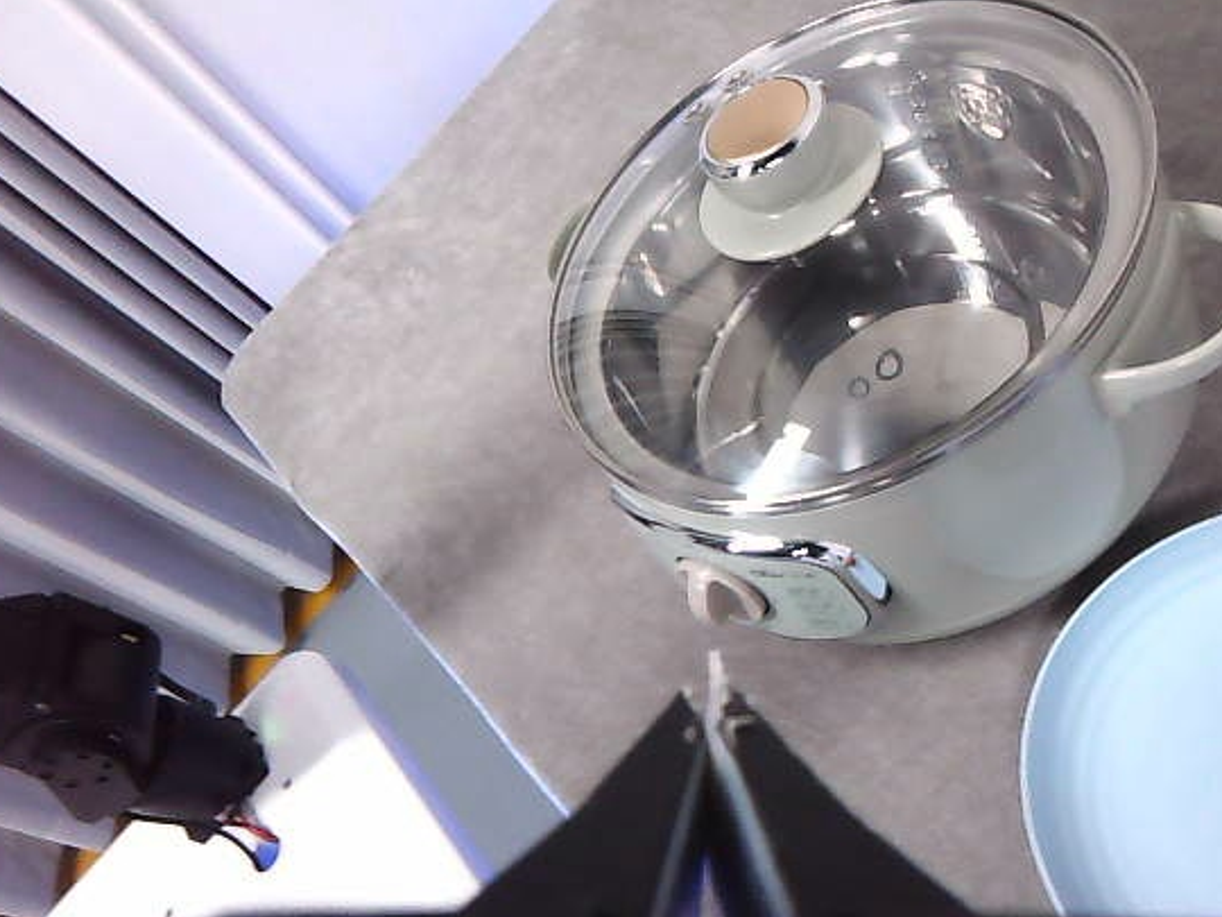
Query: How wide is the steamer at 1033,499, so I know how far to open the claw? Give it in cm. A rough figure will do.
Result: 22 centimetres.
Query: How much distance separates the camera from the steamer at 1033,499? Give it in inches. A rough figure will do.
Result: 14 inches.
